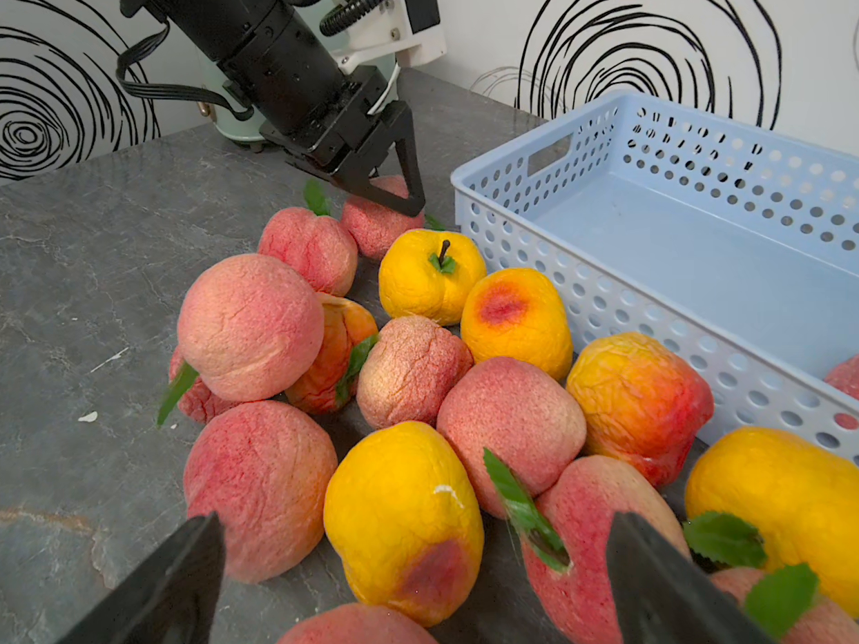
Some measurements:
The leaf @ x=721, y=536: lateral and vertical shift needed to align the TCP?
1) 125 mm right, then 88 mm down
2) 125 mm right, then 88 mm up
3) 125 mm left, then 88 mm up
4) 125 mm left, then 88 mm down
Answer:
1)
Is the target, the blue basket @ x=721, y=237, left or right of where the fingers are?
1) left
2) right
Answer:
2)
whats the distance to the pink peach @ x=260, y=464 from the gripper fingers
1) 74 mm
2) 290 mm
3) 183 mm
4) 116 mm
Answer:
4)
Which way, and how far, should the hand shift sideways to be centered on the orange peach @ x=509, y=413?
1) 41 mm right
2) 41 mm left
Answer:
1)
What is the projected distance from the fingertips to the blue basket along the approach direction?
1) 32 mm
2) 148 mm
3) 321 mm
4) 69 mm
Answer:
3)
How far from the camera would you say the orange peach @ x=509, y=413 is?
1) 438 mm
2) 924 mm
3) 98 mm
4) 207 mm
Answer:
4)
